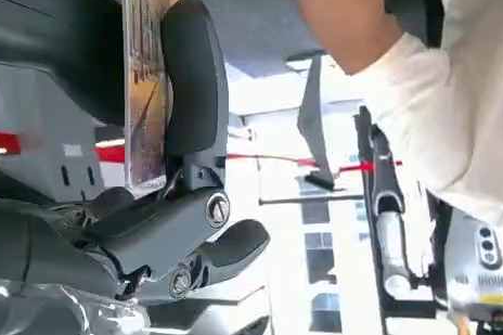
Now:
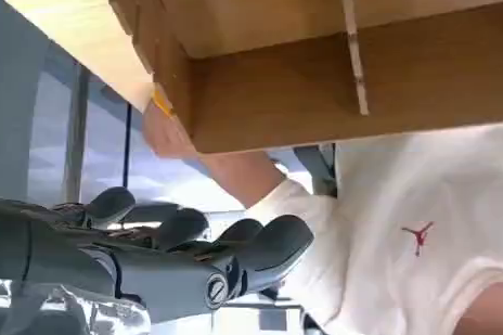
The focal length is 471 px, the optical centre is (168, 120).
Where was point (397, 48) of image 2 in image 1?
out of view
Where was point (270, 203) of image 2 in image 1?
[387, 64]
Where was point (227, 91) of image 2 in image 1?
out of view
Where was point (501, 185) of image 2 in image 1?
out of view
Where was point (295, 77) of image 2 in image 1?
out of view
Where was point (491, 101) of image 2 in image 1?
out of view
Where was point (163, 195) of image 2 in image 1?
hidden
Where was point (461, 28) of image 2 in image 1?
out of view
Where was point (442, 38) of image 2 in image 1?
out of view
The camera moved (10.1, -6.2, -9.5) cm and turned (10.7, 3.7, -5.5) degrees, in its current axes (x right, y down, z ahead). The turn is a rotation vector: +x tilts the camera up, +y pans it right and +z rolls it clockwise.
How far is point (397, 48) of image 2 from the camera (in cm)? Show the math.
Same point in image 1: out of view, so can't triangulate
Estimated depth ≈ 24.8 cm
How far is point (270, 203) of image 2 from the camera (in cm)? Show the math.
Same point in image 1: (387, 64)
Lens distortion: small
Without the rotation = (387, 64) rotated by (-10.7, -3.7, 5.5) degrees = (351, 172)
Disparity in x = 351 - 270 = 81 px
Pixels from centre = 351 - 168 = 183 px
Depth = (focal length × move right - pixels from centre × move ahead) / disparity = (471 × 10.1 - 183 × (-9.5)) / 81 = (4757.1 - (-1738.5)) / 81 = 6495.6 / 81 = 80.2 cm
